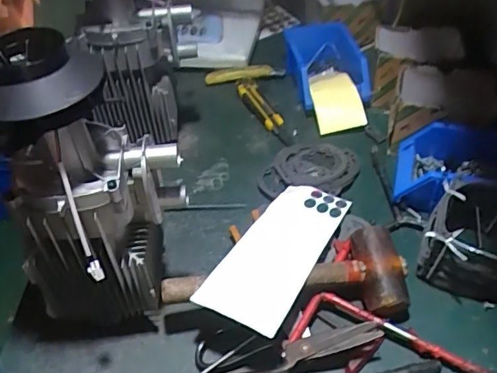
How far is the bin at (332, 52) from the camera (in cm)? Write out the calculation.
Edge pixels: (298, 26), (312, 110)
Real size ~ 15.1 cm
Apparent size = sqrt((312 - 298)**2 + (110 - 26)**2) = 85 px
Focal length ~ 500 px
Distance = focal length * real size / apparent size = 500 * 15.1 / 85 = 88.8 cm
